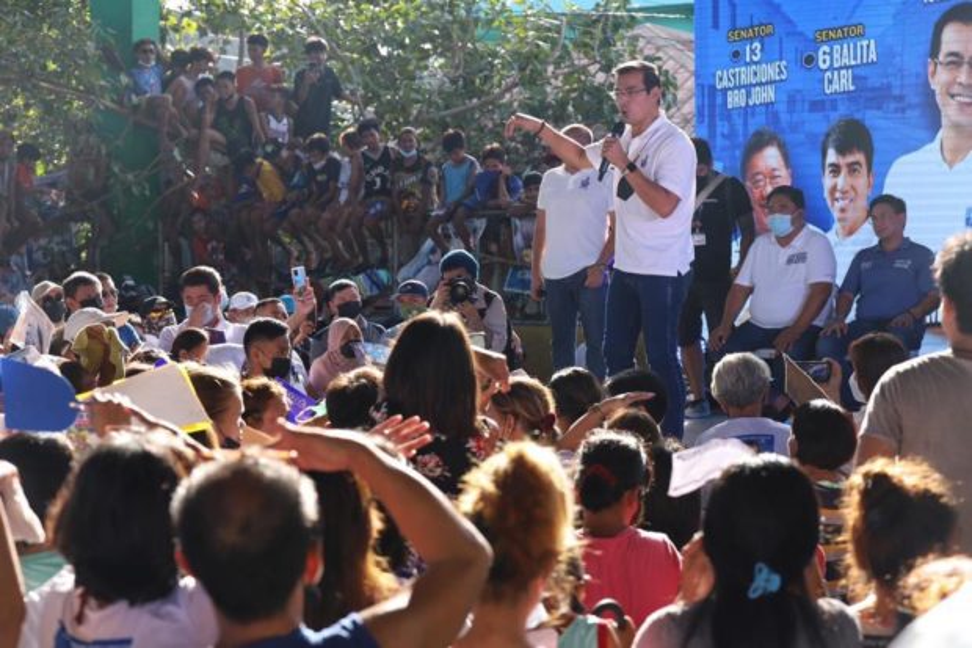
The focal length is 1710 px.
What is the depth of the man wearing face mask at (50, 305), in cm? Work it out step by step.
Edges: (35, 284), (64, 319)
Real size ≈ 31.6 cm
Size in pixels = √((64 − 35)² + (319 − 284)²) = 45 px
Depth = focal length × real size / size in pixels = 1710 × 31.6 / 45 = 1200.8 cm
